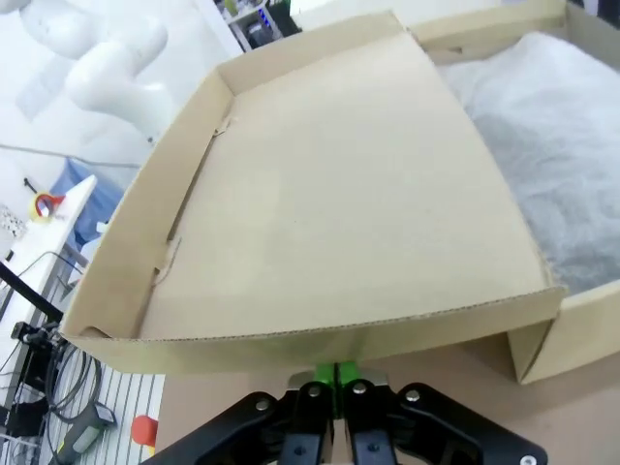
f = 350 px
Does the camera see the point at (x=172, y=358) from a shorter distance than the point at (x=26, y=336)?

Yes.

How far apart are the point at (x=198, y=100) and the point at (x=537, y=58) in real space, point to point? Round it.

33 cm.

Depth to the point at (x=228, y=296), please. Round it.

16 cm.

ok so the point at (x=69, y=87) and the point at (x=537, y=58), which one is further away from the camera in this shot

The point at (x=69, y=87).

Need the closer of the point at (x=198, y=100) and the point at (x=510, y=133) to the camera.

The point at (x=510, y=133).

How far is it from the point at (x=510, y=133) over to the point at (x=172, y=358)? Round it.

27 cm.

How far is the point at (x=228, y=296) located from the point at (x=69, y=87)? Round it.

65 cm.

